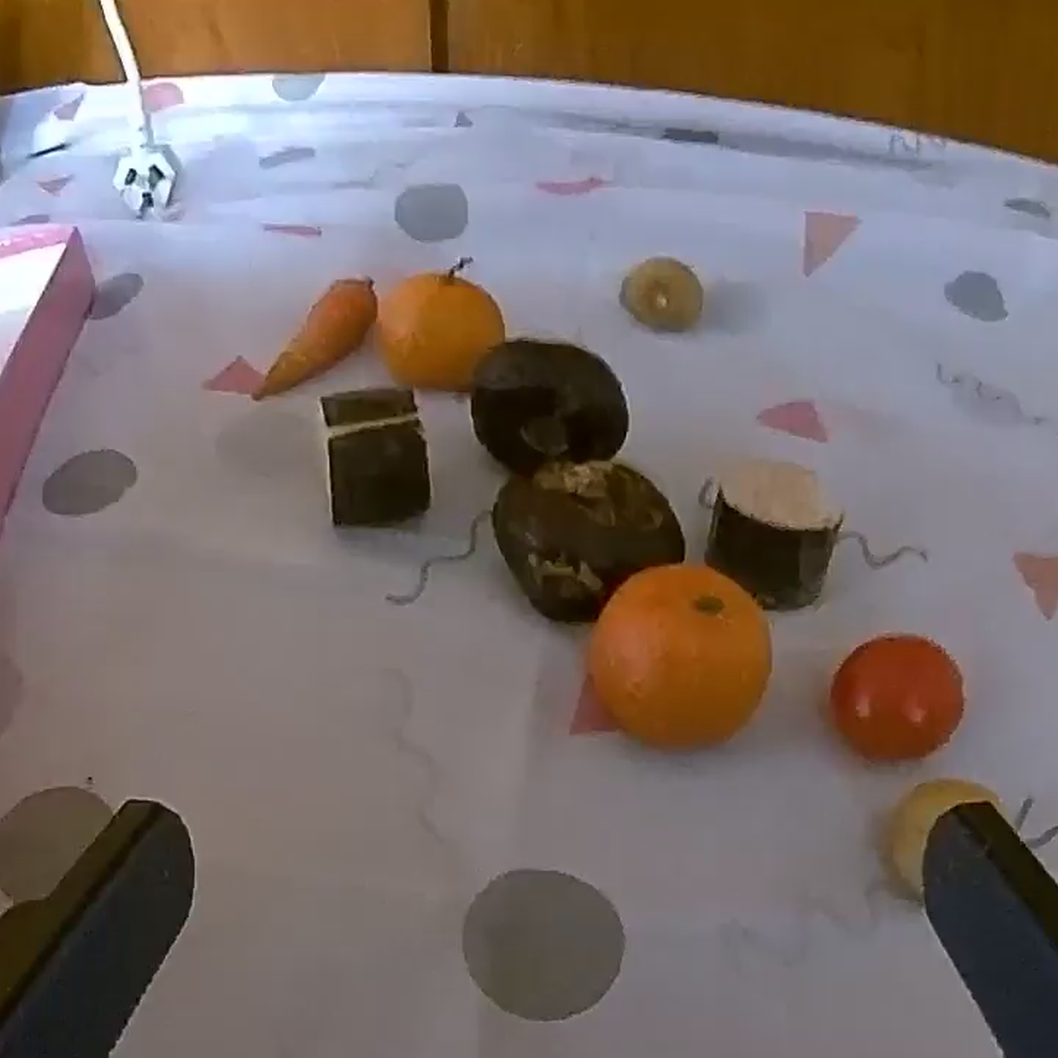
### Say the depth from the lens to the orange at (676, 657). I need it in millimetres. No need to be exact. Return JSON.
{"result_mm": 178}

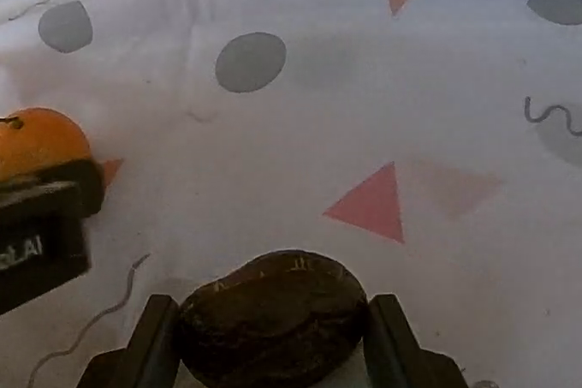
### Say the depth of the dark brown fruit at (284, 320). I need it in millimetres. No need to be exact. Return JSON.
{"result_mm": 105}

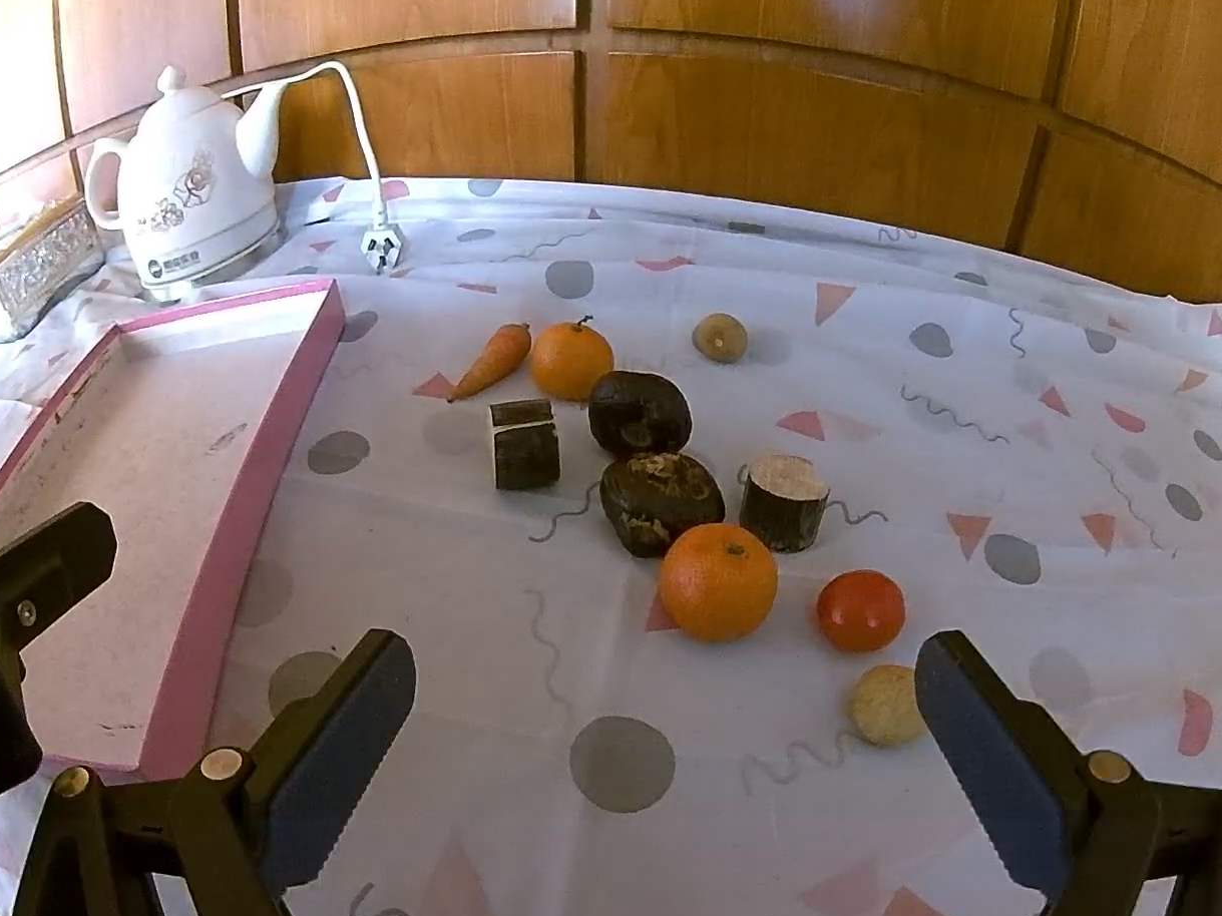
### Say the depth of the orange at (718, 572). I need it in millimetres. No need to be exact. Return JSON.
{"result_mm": 189}

